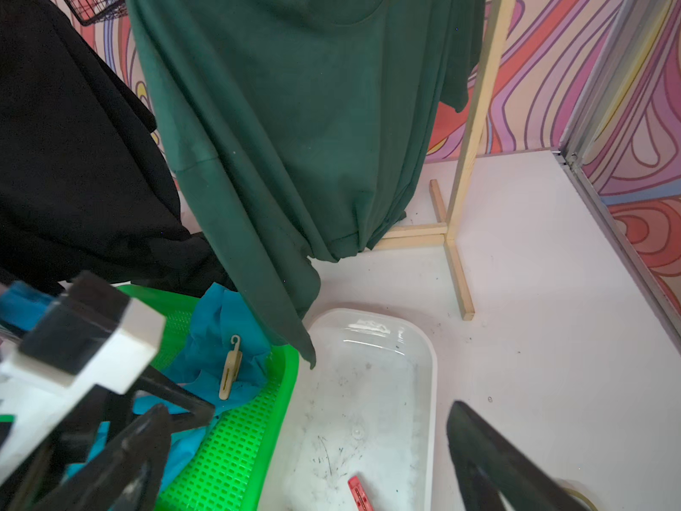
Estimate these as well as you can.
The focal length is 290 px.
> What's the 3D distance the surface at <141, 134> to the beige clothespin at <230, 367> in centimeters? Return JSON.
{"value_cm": 41.1}
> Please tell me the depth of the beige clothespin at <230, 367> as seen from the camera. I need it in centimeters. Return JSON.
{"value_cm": 36.5}
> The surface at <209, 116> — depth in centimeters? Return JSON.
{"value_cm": 17.0}
